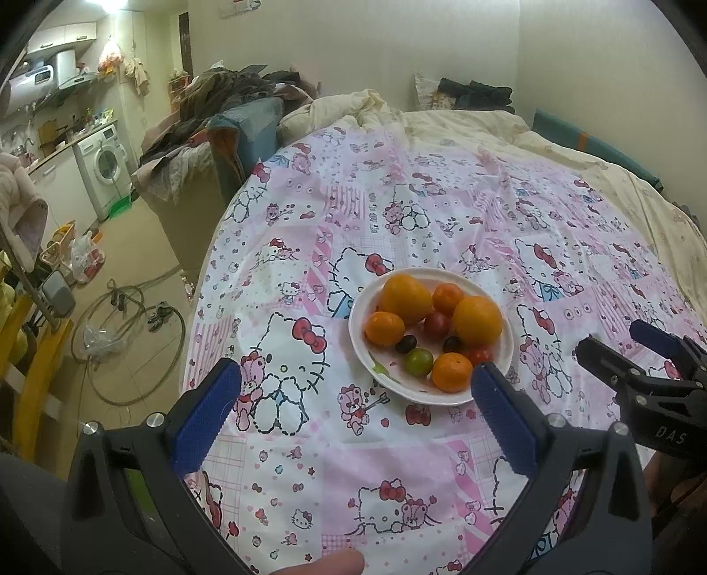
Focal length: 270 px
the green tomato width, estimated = 3.1cm
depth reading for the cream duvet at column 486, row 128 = 106.7cm
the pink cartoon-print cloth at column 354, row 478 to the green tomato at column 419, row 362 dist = 13.6cm
